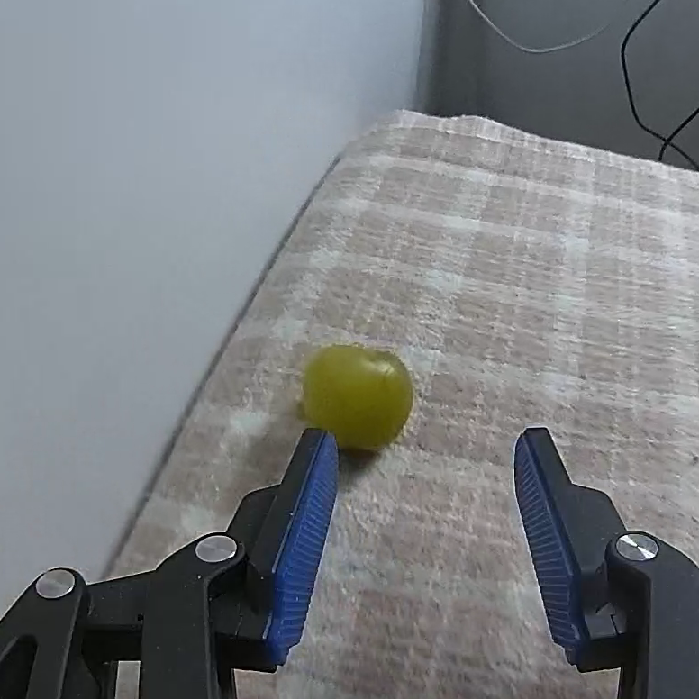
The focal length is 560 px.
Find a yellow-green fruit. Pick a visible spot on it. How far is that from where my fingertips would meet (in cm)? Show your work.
Where the fingertips would meet: pixel (426, 446), depth ≈ 13.1 cm
Yellow-green fruit: pixel (354, 391), depth ≈ 15.6 cm
Forward = object depth - fingertip depth = 15.6 - 13.1 = 2.5 cm
Right of the fingertips ≈ -2.0 cm
Down from the fingertips ≈ -0.9 cm
Total distance = √(forward² + right² + down²) = √(2.5² + (-2.0)² + (-0.9)²) = 3.3 cm
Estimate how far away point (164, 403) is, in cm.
17.3
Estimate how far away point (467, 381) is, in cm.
18.7
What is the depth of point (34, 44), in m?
0.090
